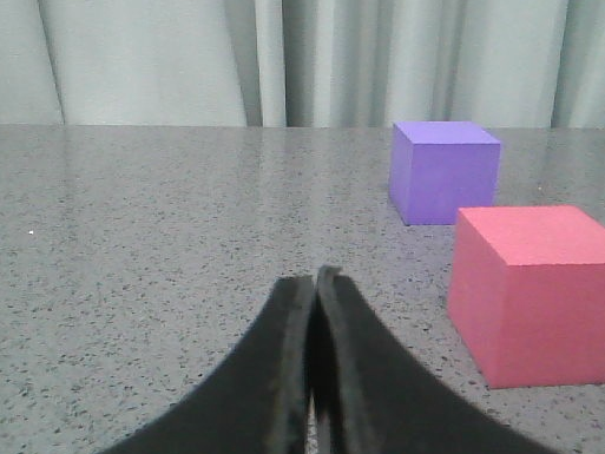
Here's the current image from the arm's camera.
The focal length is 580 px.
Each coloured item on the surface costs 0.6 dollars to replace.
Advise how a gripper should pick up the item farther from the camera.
Grip it by two opposite sides.
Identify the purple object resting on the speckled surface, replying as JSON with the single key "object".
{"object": "cube"}
What distance is the purple cube at (442, 170) from the camera at in m?
0.388
From this vantage point, how far off is the pinkish-red cube at (547, 290) in m?
0.234
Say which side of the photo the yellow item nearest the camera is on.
It's pinkish-red, and on the right.
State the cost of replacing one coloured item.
Replacing one coloured item costs 0.6 dollars.
So how far away from us is point (452, 32) in this picture in m?
0.646
Give me the depth of point (408, 96). Give it in m.
0.649
